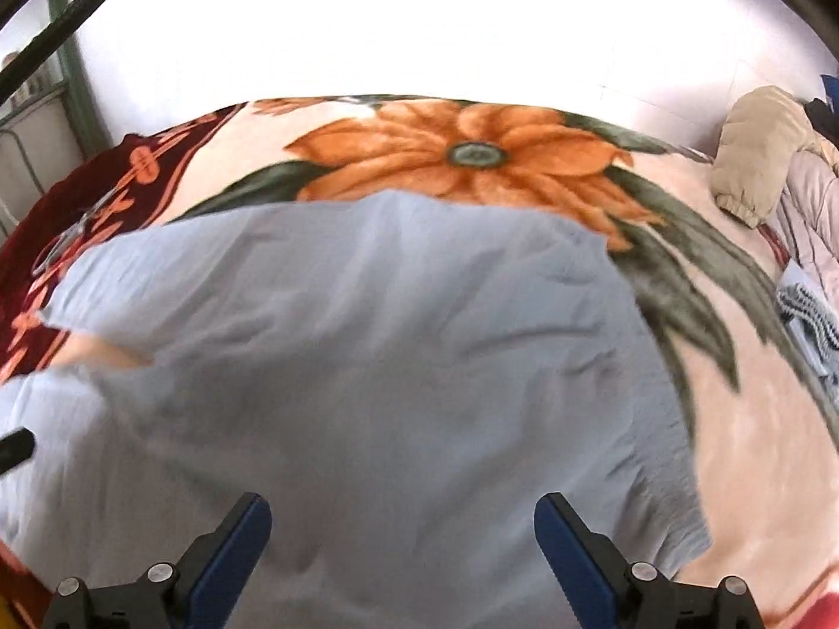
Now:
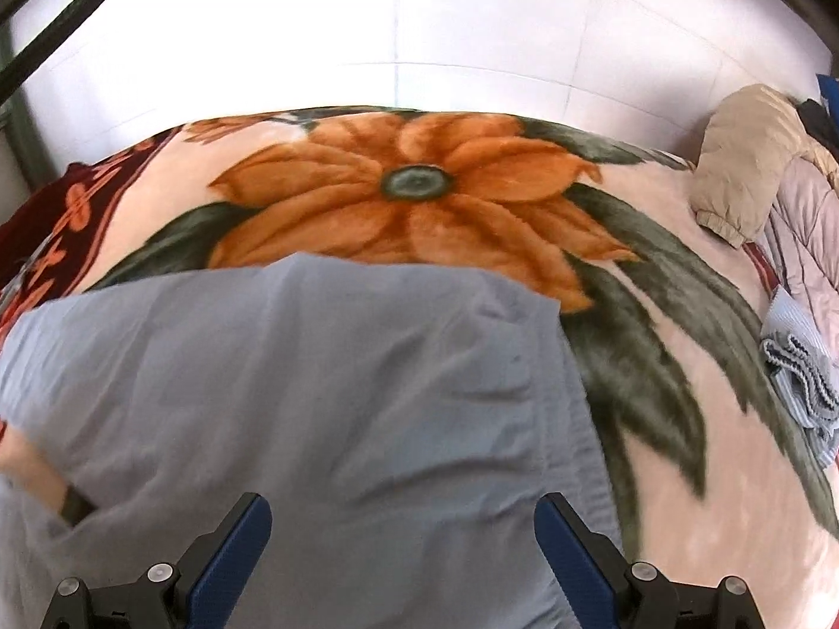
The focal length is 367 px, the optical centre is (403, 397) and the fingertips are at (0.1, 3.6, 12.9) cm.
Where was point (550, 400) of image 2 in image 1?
[611, 292]
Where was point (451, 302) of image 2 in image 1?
[524, 226]
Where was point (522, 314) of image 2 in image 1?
[579, 240]
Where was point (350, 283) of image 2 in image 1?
[439, 210]
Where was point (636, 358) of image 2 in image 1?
[670, 286]
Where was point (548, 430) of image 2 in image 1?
[612, 311]
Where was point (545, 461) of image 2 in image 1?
[613, 331]
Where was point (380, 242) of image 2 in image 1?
[453, 194]
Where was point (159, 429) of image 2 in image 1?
[262, 305]
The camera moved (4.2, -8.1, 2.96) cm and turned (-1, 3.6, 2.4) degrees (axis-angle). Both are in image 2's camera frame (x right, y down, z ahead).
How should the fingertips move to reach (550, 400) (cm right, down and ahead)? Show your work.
Same point in image 1: (611, 292)
Lens distortion: too large to triangulate
Depth by eye: about 18.7 cm
Right of the camera: about 7.9 cm
Down from the camera: about 0.2 cm
From the fingertips = (right, down, depth) - fingertips = (7.9, 0.2, 18.7) - (0.1, 3.6, 12.9) = (7.8, -3.4, 5.8) cm
Would closing now pinch that exact spot? no
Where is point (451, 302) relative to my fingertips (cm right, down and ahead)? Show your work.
Same point in image 1: (524, 226)
Lens distortion: too large to triangulate
Depth by eye: about 22.9 cm
Right of the camera: about 3.1 cm
Down from the camera: about -6.1 cm
From the fingertips = (right, down, depth) - fingertips = (3.1, -6.1, 22.9) - (0.1, 3.6, 12.9) = (3.0, -9.7, 10.0) cm
Would closing now pinch that exact spot? no
